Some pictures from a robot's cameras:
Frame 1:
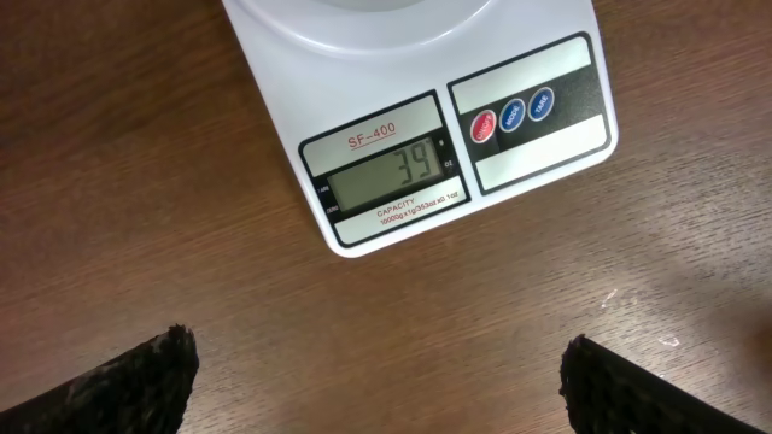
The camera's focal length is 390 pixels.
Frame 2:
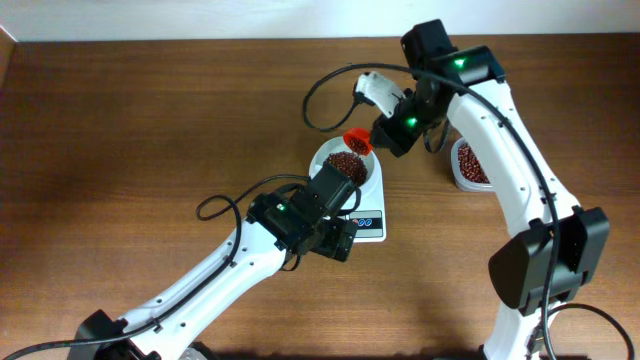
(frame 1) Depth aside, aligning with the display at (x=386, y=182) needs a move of 0.000 m to the right and 0.005 m up.
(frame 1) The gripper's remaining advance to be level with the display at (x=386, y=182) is 0.105 m.
